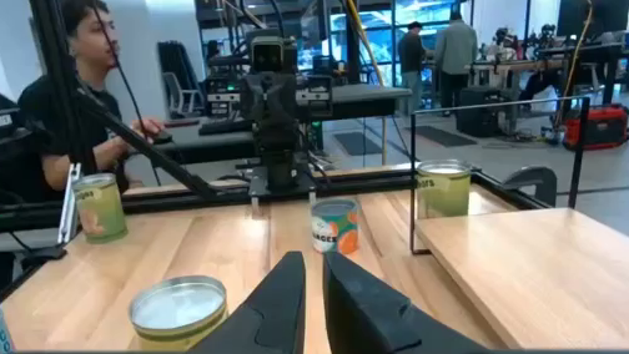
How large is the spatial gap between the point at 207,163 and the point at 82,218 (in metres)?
0.52

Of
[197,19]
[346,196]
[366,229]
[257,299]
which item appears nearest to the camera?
[257,299]

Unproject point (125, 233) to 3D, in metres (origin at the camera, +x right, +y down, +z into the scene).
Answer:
(-0.314, 0.094, 0.649)

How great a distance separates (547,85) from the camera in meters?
4.14

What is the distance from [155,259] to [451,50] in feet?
13.49

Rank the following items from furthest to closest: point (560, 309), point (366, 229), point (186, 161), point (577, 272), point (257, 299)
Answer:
point (186, 161)
point (366, 229)
point (577, 272)
point (560, 309)
point (257, 299)

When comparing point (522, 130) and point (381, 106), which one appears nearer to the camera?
point (381, 106)

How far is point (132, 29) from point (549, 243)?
4.58 metres

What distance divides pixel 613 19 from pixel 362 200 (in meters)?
4.13

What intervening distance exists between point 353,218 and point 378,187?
258 millimetres

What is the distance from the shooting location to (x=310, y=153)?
2.642ft

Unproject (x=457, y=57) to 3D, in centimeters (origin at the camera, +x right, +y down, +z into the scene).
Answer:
(137.0, -114.7, 413.4)

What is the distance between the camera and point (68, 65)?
0.65 m

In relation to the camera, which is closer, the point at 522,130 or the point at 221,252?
the point at 221,252

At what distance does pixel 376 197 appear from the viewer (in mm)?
751

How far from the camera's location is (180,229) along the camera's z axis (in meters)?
0.66

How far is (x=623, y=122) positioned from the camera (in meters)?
3.98

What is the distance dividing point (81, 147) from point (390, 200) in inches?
21.88

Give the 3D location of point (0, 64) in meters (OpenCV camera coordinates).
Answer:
(-3.011, -1.089, 3.703)

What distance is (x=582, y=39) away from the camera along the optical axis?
378.4 centimetres

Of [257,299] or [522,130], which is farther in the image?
[522,130]

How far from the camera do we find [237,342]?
0.06m

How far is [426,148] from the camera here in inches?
168.88
